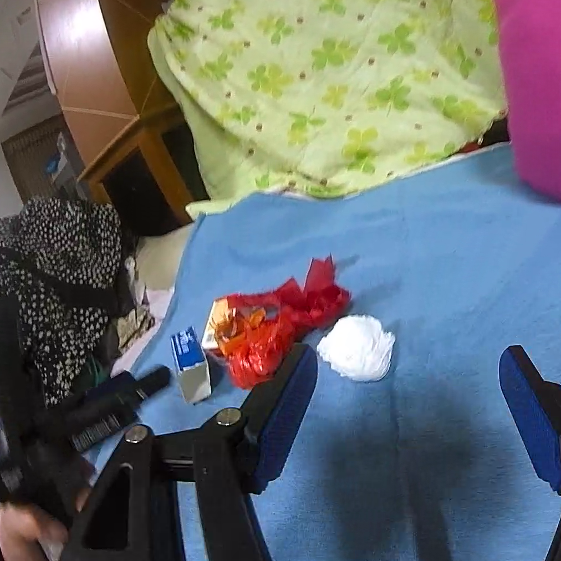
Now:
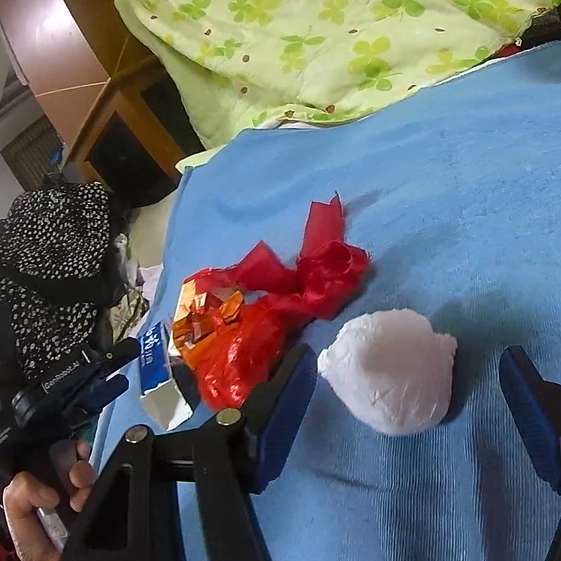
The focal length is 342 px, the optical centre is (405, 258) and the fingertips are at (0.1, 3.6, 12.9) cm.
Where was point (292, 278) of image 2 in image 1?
[304, 301]
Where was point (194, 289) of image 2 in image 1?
[226, 305]
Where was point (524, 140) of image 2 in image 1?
[456, 229]
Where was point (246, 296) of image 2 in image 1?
[267, 313]
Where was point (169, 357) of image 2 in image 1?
[203, 348]
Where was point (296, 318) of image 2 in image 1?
[302, 327]
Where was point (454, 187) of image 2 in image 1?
[407, 257]
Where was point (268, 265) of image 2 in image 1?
[294, 290]
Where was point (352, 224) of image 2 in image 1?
[339, 275]
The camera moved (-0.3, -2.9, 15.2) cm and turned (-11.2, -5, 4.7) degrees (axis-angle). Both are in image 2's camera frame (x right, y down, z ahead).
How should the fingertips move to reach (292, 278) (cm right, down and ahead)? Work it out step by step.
In image 1: (304, 301)
Lens distortion: small
With the camera's turn undone = (304, 301) rotated by (11.2, 5, -4.7) degrees = (337, 240)
Shift in x = 337 - 292 = 45 px
Pixels from centre = 337 - 405 = -68 px
Depth = (focal length · move right - pixels from centre · move ahead) / shift = (342 · (-0.3) - (-68) · 15.2) / 45 = (-102.6 - (-1033.6)) / 45 = 931 / 45 = 20.7 cm
Right of the camera ≈ -7.0 cm
Down from the camera ≈ 1.3 cm
From the fingertips = (right, down, depth) - fingertips = (-7.0, 1.3, 20.7) - (0.1, 3.6, 12.9) = (-7.1, -2.3, 7.8) cm
Would closing now pinch that exact spot? no
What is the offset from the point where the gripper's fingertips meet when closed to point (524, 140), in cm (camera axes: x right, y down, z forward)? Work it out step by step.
In image 1: (456, 229)
Lens distortion: too large to triangulate
Estimated depth ≈ 26.3 cm
Right of the camera ≈ 10.0 cm
Down from the camera ≈ -9.9 cm
From the fingertips = (right, down, depth) - fingertips = (10.0, -9.9, 26.3) - (0.1, 3.6, 12.9) = (9.9, -13.5, 13.4) cm
Would closing now pinch that exact spot? no
